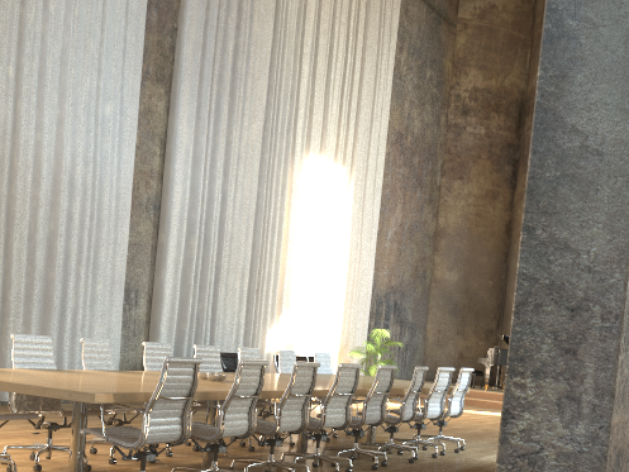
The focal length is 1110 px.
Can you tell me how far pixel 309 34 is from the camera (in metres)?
20.4

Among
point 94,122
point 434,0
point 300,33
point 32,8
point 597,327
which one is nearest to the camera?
point 597,327

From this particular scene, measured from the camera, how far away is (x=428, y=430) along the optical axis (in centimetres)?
1588

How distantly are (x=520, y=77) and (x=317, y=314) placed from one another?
33.5 ft

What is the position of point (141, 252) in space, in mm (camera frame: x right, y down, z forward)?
(-2441, 267, 16332)

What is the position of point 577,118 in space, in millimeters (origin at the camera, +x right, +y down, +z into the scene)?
(1023, -455, 4386)

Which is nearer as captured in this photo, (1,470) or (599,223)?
(599,223)

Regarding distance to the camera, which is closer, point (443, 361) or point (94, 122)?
point (94, 122)

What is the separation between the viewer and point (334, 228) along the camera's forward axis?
2168 cm

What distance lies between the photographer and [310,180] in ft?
67.9

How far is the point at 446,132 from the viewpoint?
27472mm

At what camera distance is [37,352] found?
916 centimetres

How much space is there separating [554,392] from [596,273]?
1.61ft

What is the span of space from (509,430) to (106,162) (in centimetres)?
1160

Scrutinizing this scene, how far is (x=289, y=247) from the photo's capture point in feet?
65.4

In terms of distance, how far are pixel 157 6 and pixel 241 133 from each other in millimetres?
2587

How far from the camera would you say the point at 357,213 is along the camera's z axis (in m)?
22.7

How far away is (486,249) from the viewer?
90.5 feet

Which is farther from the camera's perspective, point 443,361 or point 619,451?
point 443,361

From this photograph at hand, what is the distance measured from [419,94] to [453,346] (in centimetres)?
604

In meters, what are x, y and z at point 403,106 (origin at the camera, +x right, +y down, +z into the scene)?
(1.95, -2.75, 24.90)

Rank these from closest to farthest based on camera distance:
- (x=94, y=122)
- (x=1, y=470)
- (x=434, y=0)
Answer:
1. (x=1, y=470)
2. (x=94, y=122)
3. (x=434, y=0)

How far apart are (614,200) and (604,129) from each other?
0.28m
